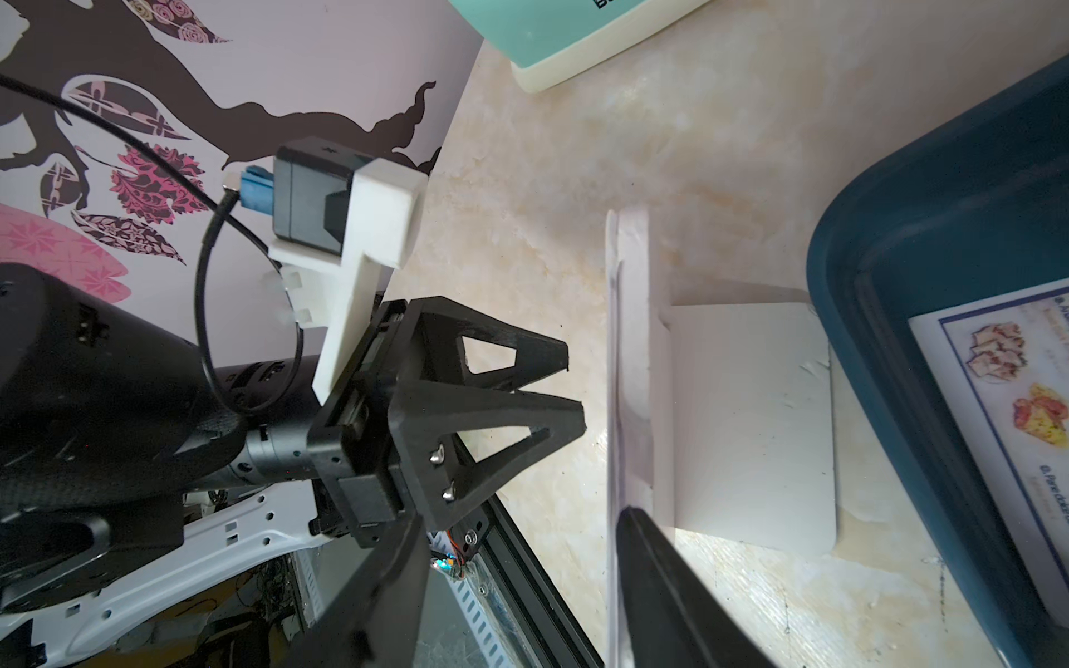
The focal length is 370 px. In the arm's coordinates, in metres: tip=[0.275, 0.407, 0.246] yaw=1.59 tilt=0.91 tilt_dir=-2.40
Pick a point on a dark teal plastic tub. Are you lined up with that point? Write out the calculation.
Dark teal plastic tub: pixel (944, 230)
Going straight down, the gripper lands at: (732, 443)
Gap right in the image ≈ 0.114 m
Gap up in the image ≈ 0.115 m
Image right, in the arm's axes = (cos(yaw), sin(yaw)) = (cos(1.59), sin(1.59)) = (-0.019, 1.000)
Image up, in the arm's axes = (-sin(yaw), cos(yaw)) = (-1.000, -0.019)
Move = gap right * image right + gap up * image up = 0.114 * (-0.019, 1.000) + 0.115 * (-1.000, -0.019) = (-0.117, 0.112) m
Goal = tip + move = (0.275, 0.407) + (-0.117, 0.112) = (0.158, 0.519) m
Length of the move = sqrt((-0.117)^2 + 0.112^2) = 0.162 m
Lined up (within 0.02 m)? 0.162 >= 0.02, so no
